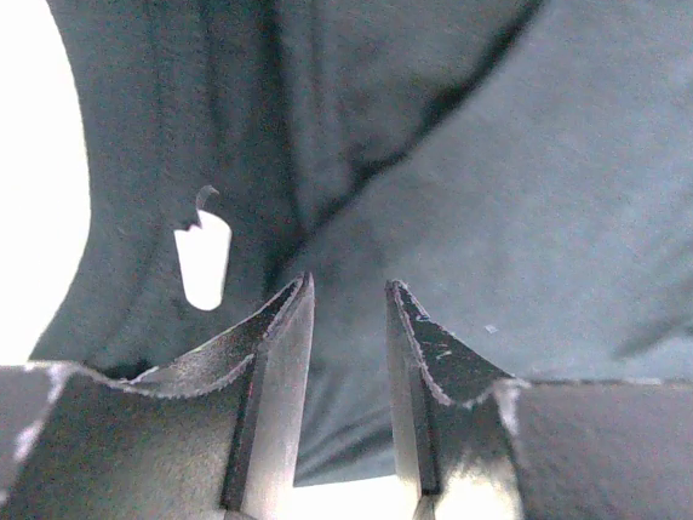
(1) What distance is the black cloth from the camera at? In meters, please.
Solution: 0.133
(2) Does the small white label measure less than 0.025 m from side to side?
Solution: yes
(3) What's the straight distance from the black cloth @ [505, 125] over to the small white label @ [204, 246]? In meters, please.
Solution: 0.090
